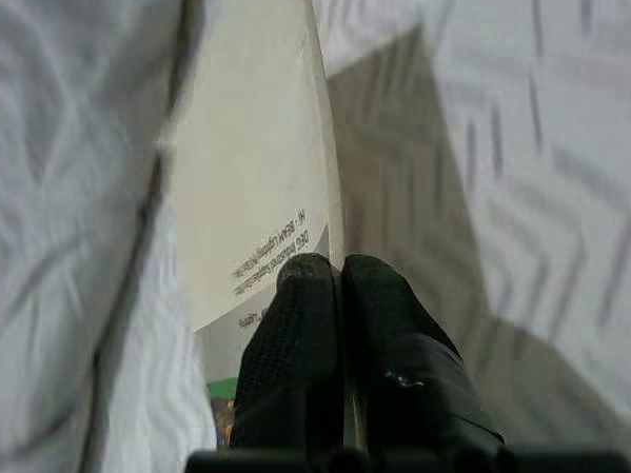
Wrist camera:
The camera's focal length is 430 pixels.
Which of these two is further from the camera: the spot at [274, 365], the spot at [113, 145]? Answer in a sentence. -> Comparing the spot at [113, 145] and the spot at [274, 365], the more distant object is the spot at [113, 145].
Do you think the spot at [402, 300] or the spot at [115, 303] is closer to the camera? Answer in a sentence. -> Weighing the spot at [402, 300] against the spot at [115, 303] for camera distance, the nearer is the spot at [402, 300].
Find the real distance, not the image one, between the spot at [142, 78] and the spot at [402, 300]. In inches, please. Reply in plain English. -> Straight-line distance, the spot at [142, 78] to the spot at [402, 300]: 13.2 in.
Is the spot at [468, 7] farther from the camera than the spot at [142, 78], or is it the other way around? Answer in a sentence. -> Of the spot at [468, 7] and the spot at [142, 78], the one with the larger depth is the spot at [142, 78].
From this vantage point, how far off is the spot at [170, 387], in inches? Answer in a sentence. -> Judging by eye, the spot at [170, 387] is 11.7 in from the camera.
